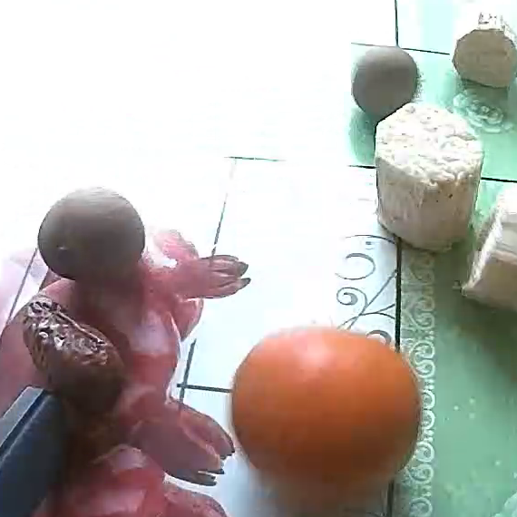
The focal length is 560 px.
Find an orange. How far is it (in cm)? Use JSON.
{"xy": [326, 403], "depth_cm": 8.5}
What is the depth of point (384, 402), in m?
0.087
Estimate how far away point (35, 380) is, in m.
0.119
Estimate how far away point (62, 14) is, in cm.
20.9
